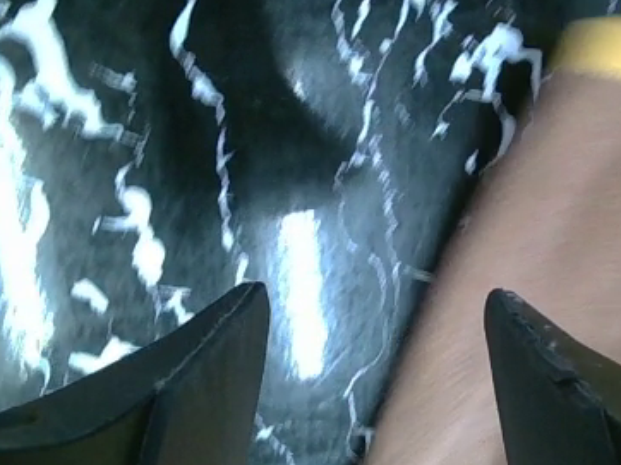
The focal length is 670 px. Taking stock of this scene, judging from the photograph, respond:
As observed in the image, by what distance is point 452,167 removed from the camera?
0.21 metres

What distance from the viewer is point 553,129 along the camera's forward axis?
0.682 feet

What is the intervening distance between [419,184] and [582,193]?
0.184 ft

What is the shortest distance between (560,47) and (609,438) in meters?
0.17

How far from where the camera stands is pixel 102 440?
0.07 metres

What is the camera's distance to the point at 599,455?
7.0 centimetres

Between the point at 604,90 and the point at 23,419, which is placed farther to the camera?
the point at 604,90

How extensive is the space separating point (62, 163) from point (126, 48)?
35 mm

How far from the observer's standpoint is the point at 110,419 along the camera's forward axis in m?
0.07

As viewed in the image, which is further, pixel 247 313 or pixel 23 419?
pixel 247 313

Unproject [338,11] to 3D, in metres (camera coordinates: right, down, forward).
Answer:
(0.008, -0.063, 0.188)

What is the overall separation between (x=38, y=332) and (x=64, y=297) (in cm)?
1.3

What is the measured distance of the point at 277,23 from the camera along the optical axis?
18.6cm

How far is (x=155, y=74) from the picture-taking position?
0.604 ft

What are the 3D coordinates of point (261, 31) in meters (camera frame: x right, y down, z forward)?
(-0.013, -0.055, 0.186)

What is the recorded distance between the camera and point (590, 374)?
8.9 cm

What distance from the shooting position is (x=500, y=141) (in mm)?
212

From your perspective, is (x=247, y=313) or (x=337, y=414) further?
(x=337, y=414)

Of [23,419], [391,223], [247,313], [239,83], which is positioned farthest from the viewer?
[391,223]

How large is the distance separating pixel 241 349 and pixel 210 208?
0.08 meters

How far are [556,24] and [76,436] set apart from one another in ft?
0.62

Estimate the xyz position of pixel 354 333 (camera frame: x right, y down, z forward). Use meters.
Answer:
(0.015, 0.034, 0.224)

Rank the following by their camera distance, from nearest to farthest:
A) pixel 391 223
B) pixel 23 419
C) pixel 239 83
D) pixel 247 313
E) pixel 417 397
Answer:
pixel 23 419, pixel 247 313, pixel 239 83, pixel 391 223, pixel 417 397
